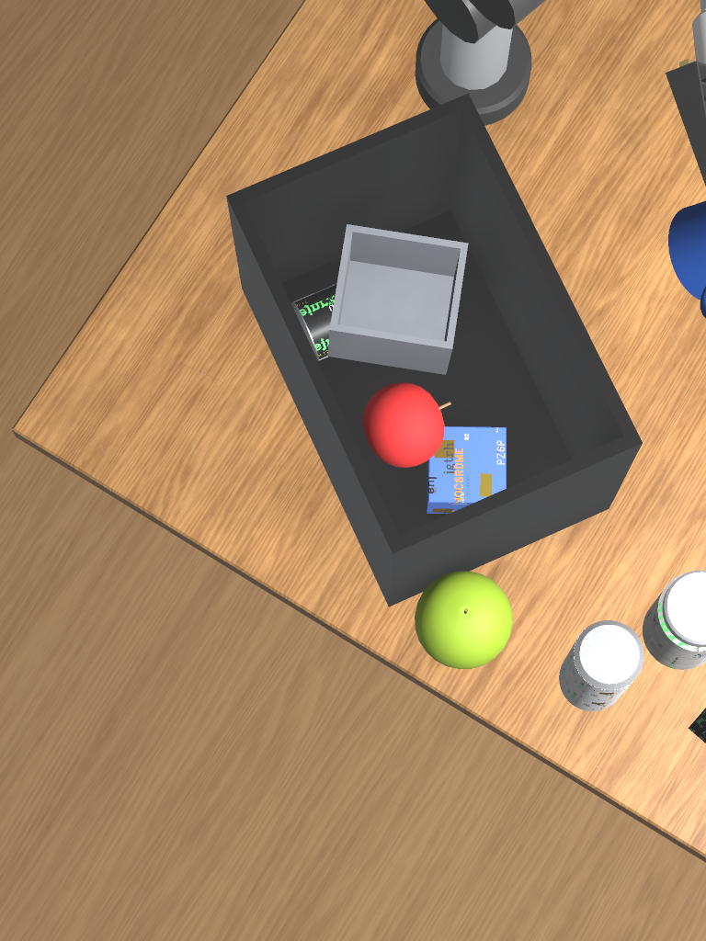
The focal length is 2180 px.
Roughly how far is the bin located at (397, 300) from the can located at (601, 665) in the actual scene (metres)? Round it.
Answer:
0.4
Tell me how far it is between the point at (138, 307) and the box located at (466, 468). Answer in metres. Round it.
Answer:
0.3
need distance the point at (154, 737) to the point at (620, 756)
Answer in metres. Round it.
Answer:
1.0
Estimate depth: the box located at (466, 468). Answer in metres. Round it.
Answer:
1.8
